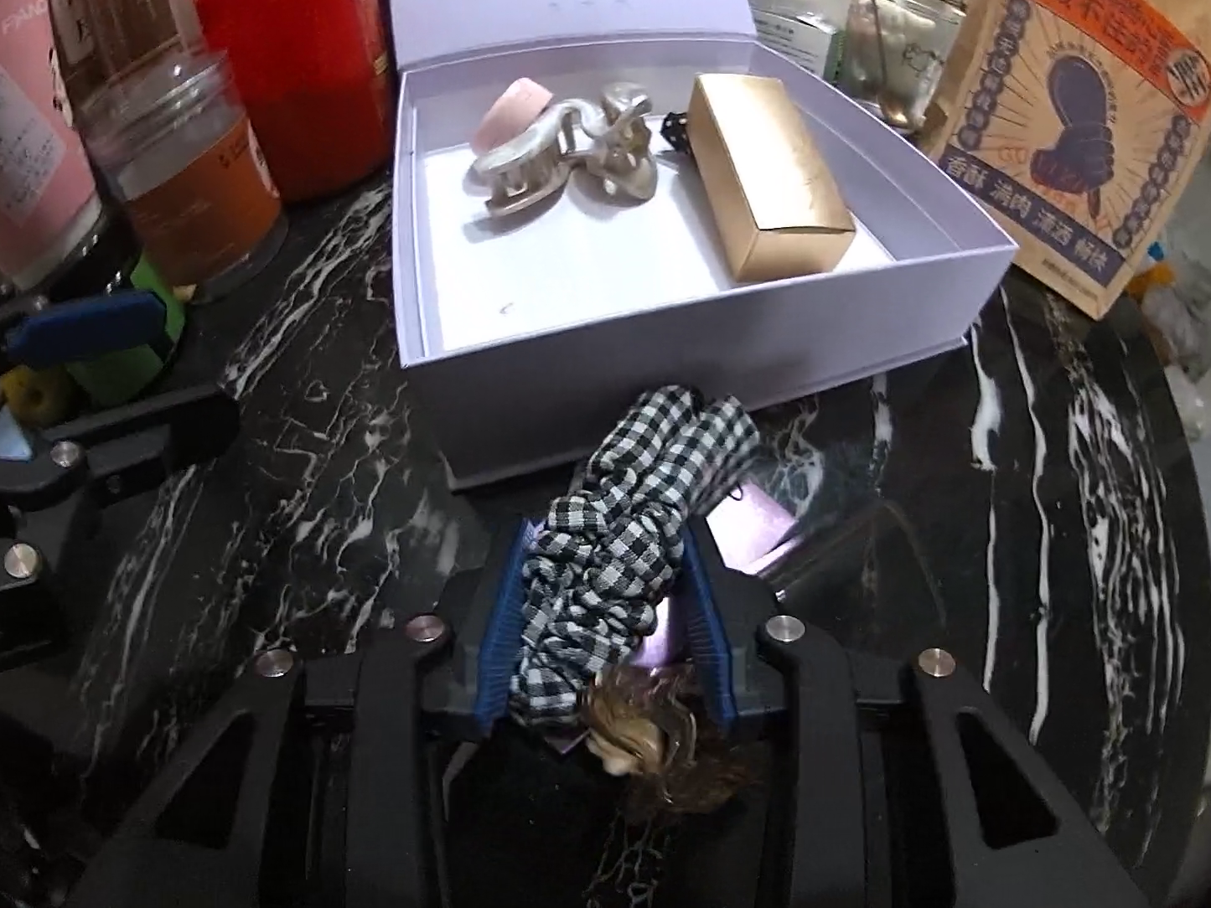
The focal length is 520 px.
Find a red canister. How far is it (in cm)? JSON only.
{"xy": [292, 15], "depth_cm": 16.3}
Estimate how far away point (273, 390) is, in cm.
17.6
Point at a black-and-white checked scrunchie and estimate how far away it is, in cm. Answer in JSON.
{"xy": [604, 555], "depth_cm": 10.0}
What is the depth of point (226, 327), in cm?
19.5
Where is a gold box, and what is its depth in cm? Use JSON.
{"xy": [781, 212], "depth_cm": 17.6}
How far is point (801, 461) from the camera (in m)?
0.162
